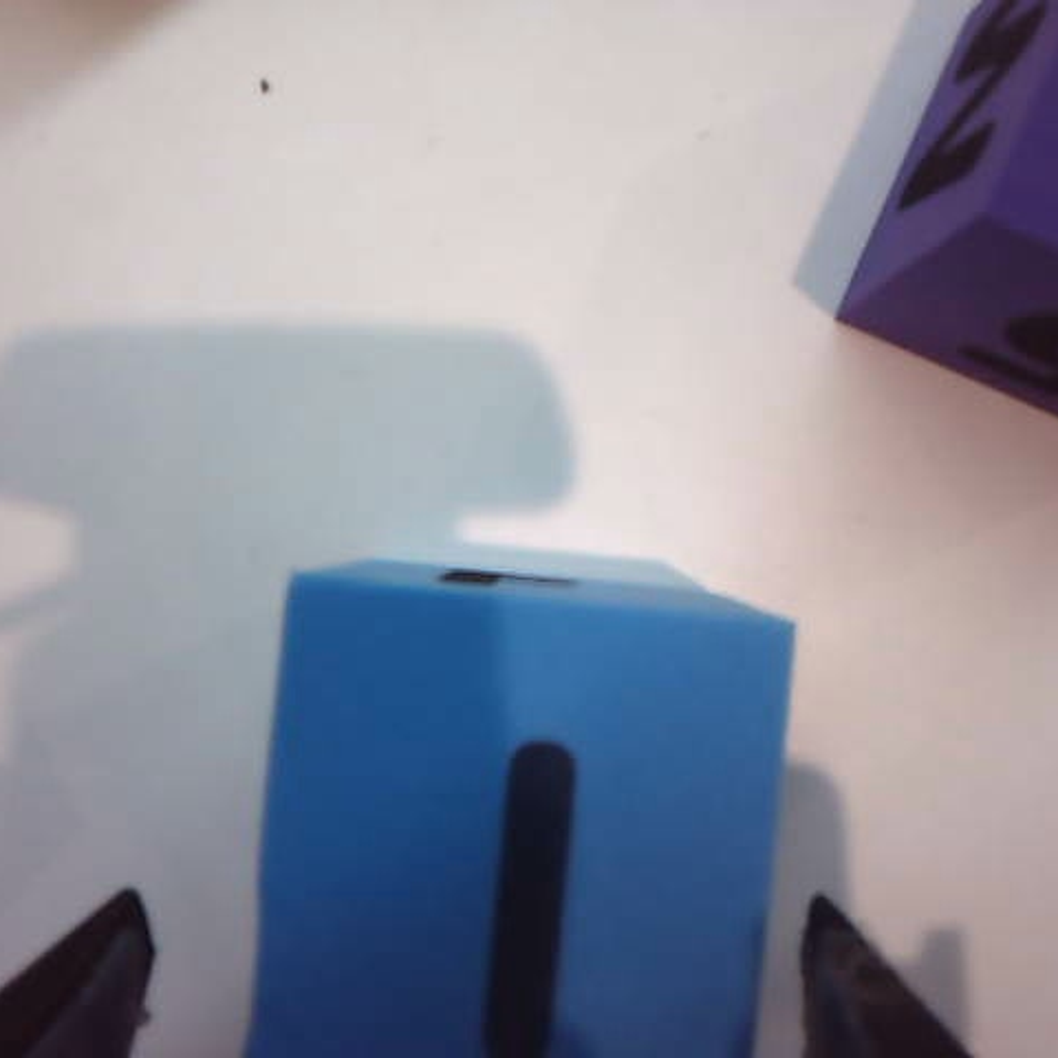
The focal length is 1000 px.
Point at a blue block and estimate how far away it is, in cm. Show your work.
Location: (523, 781)
Endpoints: (266, 805), (769, 847)
Span in pixels = sqrt((769 - 266)^2 + (847 - 805)^2) = 505 px
Actual span: about 4.8 cm
Depth = focal length * actual span / span in pixels = 1000 * 4.8 / 505 = 9.5 cm
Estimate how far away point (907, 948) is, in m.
0.148
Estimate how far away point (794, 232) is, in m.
0.147
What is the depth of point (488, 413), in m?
0.145
